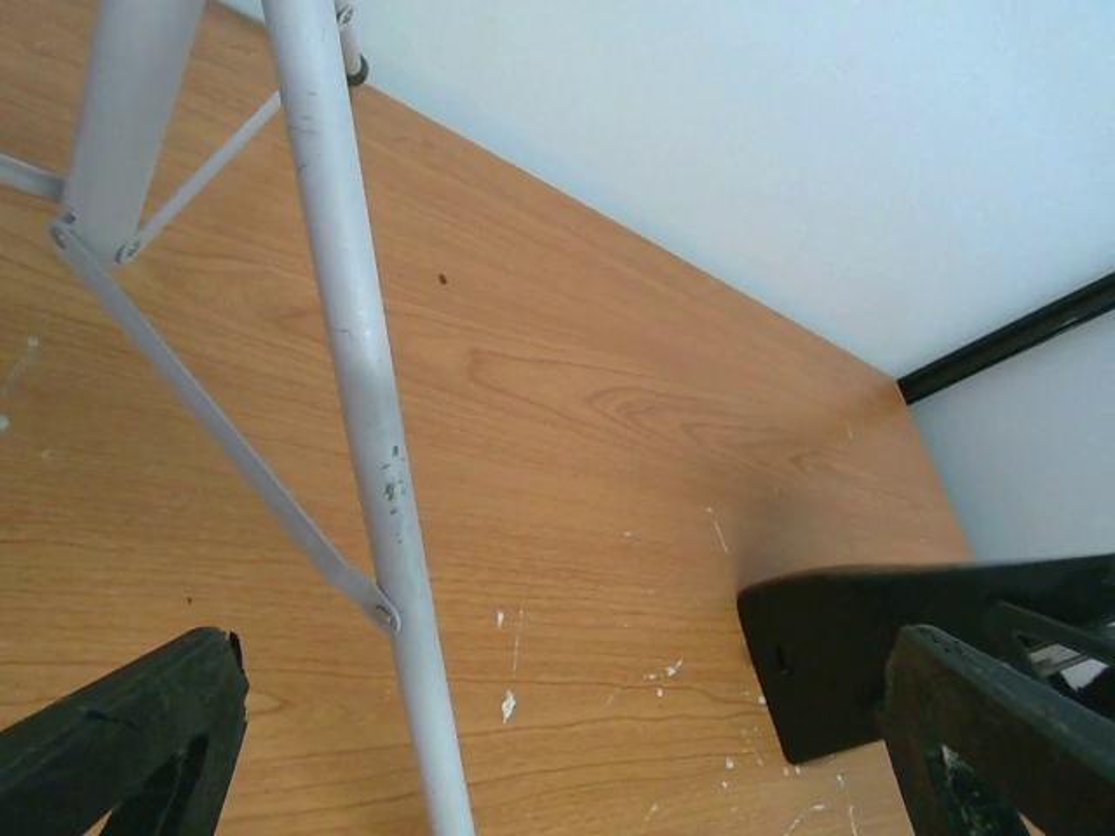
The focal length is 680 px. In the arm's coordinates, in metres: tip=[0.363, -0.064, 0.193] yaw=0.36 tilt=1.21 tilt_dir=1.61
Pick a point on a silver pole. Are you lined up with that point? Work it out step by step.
Silver pole: pixel (300, 25)
Going straight down, the gripper lands at: (182, 815)
Gap right in the picture ≈ -0.065 m, after correcting for the viewing angle (in raw pixels, the point is right of the landing spot)
Gap up in the picture ≈ 0.103 m
Picture right, in the arm's axes = (cos(yaw), sin(yaw)) = (cos(0.36), sin(0.36)) = (0.936, 0.352)
Picture up, in the arm's axes = (-sin(yaw), cos(yaw)) = (-0.352, 0.936)
Move = gap right × picture right + gap up × picture up = -0.065 × (0.936, 0.352) + 0.103 × (-0.352, 0.936) = (-0.097, 0.074) m
New position = tip + move = (0.363, -0.064) + (-0.097, 0.074) = (0.266, 0.010) m
Distance to move = √((-0.097)² + 0.074²) = 0.122 m
Lined up (within 0.02 m)? 0.122 ≥ 0.02, so no
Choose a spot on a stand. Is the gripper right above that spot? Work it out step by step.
Stand: pixel (141, 39)
Going straight down, the gripper lands at: (182, 815)
Gap right in the picture ≈ -0.093 m
Gap up in the picture ≈ 0.131 m
Picture right, in the arm's axes = (cos(yaw), sin(yaw)) = (cos(0.36), sin(0.36)) = (0.936, 0.352)
Picture up, in the arm's axes = (-sin(yaw), cos(yaw)) = (-0.352, 0.936)
Move = gap right × picture right + gap up × picture up = -0.093 × (0.936, 0.352) + 0.131 × (-0.352, 0.936) = (-0.133, 0.090) m
New position = tip + move = (0.363, -0.064) + (-0.133, 0.090) = (0.230, 0.026) m
Distance to move = √((-0.133)² + 0.090²) = 0.161 m
Lined up (within 0.02 m)? 0.161 ≥ 0.02, so no
